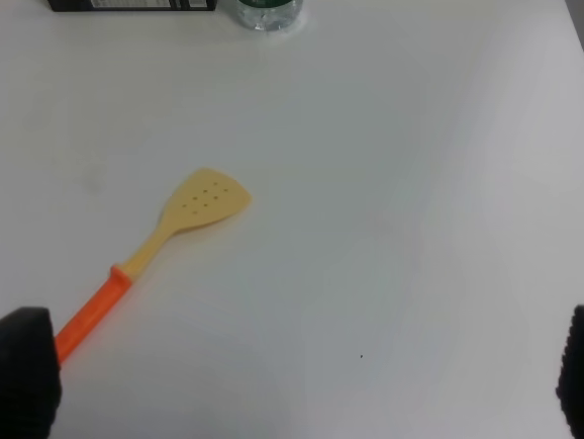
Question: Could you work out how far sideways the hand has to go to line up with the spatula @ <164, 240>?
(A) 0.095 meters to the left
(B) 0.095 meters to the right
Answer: (A) 0.095 meters to the left

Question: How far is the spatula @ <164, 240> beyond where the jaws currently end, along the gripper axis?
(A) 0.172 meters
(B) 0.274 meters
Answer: (B) 0.274 meters

